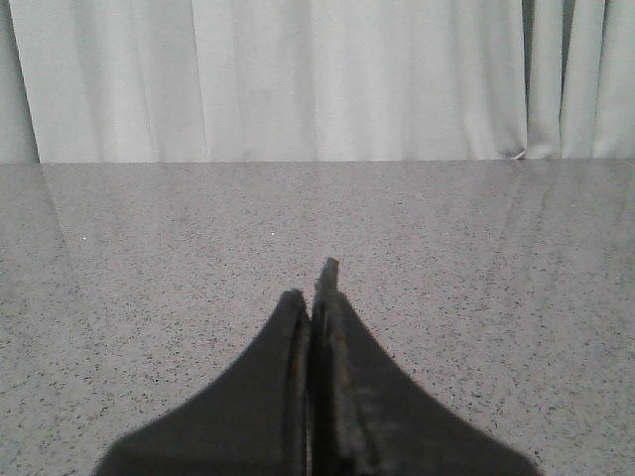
camera-to-point at 573,227 distance: 0.568 metres
Euclidean distance the point at 78,223 to the point at 341,113: 0.423 metres
distance camera to the point at 356,304: 0.434 metres
the point at 341,113 z distance from camera: 0.796 metres
camera-nearest of the point at 78,223 and the point at 485,102: The point at 78,223
the point at 295,269/the point at 441,202 farther from lens: The point at 441,202
direct distance the point at 356,304–the point at 485,102: 0.491 metres
